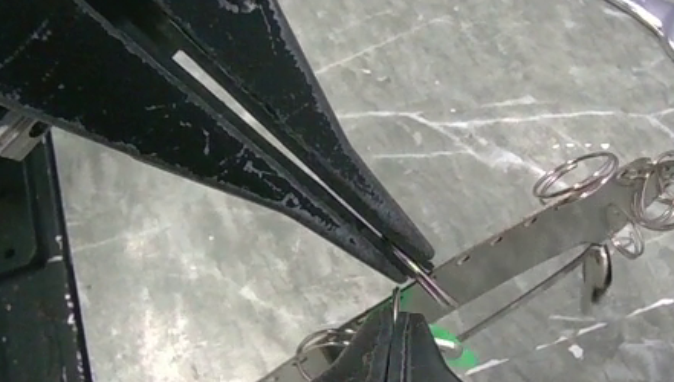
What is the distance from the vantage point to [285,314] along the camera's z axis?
1.226ft

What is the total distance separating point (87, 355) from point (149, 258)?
62mm

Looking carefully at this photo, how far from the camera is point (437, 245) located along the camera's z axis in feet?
1.238

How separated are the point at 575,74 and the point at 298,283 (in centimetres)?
21.7

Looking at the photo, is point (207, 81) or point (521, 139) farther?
point (521, 139)

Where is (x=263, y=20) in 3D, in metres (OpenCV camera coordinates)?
(-0.012, -0.028, 0.115)

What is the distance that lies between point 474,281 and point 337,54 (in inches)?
11.81

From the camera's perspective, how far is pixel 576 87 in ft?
1.340

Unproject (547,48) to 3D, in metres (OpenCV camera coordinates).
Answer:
(0.137, -0.093, 0.424)

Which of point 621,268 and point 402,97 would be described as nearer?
point 621,268

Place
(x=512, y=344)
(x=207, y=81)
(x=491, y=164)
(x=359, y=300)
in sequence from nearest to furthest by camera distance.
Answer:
(x=207, y=81) → (x=512, y=344) → (x=359, y=300) → (x=491, y=164)

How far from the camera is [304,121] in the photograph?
126mm

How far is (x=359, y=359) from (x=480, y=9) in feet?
1.238

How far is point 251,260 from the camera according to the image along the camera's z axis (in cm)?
39.1

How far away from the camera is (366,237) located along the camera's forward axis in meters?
0.145

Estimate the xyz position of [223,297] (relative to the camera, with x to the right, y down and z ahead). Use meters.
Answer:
(-0.063, 0.061, 0.384)

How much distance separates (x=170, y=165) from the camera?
0.391 ft

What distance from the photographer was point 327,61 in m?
0.442

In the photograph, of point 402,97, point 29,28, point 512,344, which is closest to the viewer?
point 29,28

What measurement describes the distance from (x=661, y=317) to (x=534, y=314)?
0.230 ft

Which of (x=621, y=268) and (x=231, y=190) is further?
(x=621, y=268)

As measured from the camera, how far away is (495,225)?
1.240 feet

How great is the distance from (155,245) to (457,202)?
0.179 m
